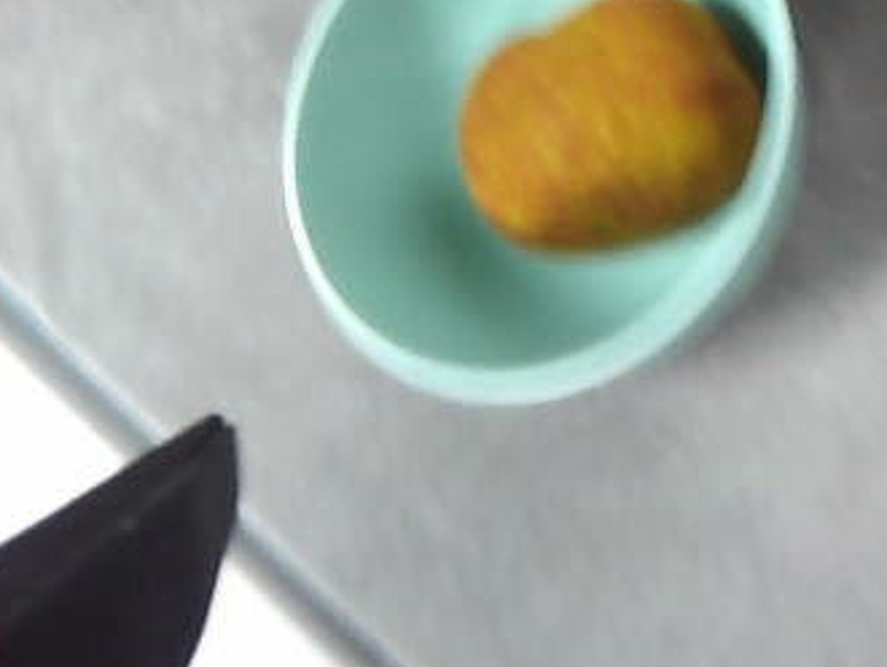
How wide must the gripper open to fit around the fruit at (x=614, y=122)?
2.6 inches
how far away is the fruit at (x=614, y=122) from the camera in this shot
10.1 inches
